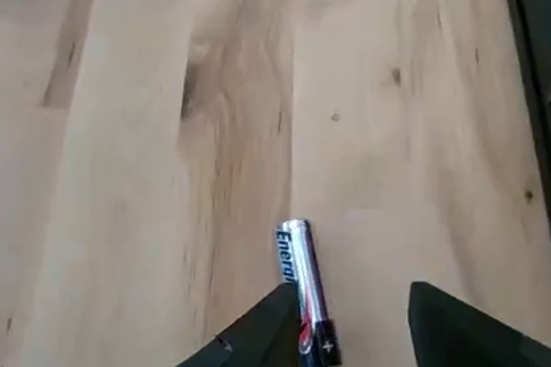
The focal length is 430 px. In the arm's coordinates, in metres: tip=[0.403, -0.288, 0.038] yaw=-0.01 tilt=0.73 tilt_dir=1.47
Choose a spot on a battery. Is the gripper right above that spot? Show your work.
Battery: at (317, 347)
Where the gripper would land: (340, 321)
Offset right in the image ≈ -0.008 m
Offset up in the image ≈ -0.008 m
Image right, in the arm's axes = (cos(yaw), sin(yaw)) = (cos(-0.01), sin(-0.01)) = (1.000, -0.010)
Image up, in the arm's axes = (-sin(yaw), cos(yaw)) = (0.010, 1.000)
Move = offset right × image right + offset up × image up = -0.008 × (1.000, -0.010) + (-0.008) × (0.010, 1.000) = (-0.008, -0.008) m
New position = tip + move = (0.403, -0.288) + (-0.008, -0.008) = (0.395, -0.296) m
Distance to move = √((-0.008)² + (-0.008)²) = 0.011 m
Lined up (within 0.02 m)? 0.011 < 0.02, so yes
